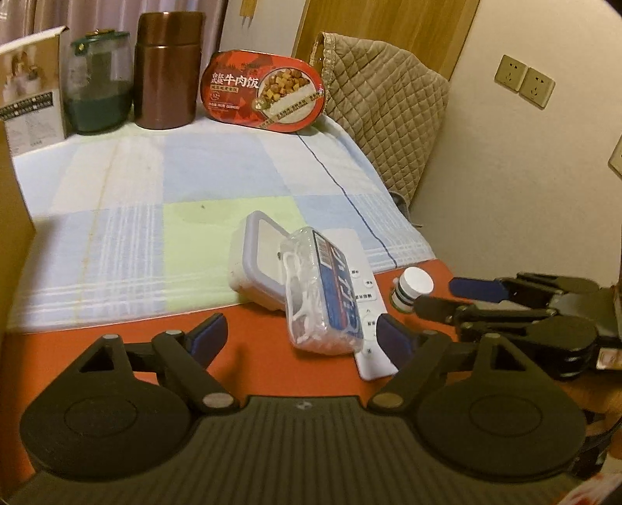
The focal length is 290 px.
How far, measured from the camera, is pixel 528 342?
0.349 feet

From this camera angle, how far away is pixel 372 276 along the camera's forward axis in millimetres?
253

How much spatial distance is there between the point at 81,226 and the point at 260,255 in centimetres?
19.7

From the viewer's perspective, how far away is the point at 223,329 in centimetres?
13.4

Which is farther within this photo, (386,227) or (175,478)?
(386,227)

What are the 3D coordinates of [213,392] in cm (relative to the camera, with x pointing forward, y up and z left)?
(6.3, -3.6, 2.2)

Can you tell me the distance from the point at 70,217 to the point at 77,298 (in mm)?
108

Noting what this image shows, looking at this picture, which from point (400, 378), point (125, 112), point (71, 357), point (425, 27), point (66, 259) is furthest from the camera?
point (425, 27)

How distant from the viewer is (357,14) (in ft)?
1.52

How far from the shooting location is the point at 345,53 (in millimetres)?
472

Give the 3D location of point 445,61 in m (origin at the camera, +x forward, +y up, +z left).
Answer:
(0.629, 0.528, -0.402)

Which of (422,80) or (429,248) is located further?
(422,80)

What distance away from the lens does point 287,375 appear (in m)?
0.19

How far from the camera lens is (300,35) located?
46.5cm

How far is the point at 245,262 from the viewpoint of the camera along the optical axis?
185 mm

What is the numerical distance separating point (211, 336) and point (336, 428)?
0.08m

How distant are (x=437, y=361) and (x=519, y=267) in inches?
29.74

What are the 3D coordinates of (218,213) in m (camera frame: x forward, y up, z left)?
(0.287, 0.034, 0.087)

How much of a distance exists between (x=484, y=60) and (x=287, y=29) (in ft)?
1.79

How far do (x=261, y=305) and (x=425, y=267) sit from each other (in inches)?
7.50

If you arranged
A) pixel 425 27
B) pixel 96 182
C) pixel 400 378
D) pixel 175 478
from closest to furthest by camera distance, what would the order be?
pixel 175 478
pixel 400 378
pixel 96 182
pixel 425 27

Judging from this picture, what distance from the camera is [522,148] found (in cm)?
55.1

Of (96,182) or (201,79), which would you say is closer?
(96,182)
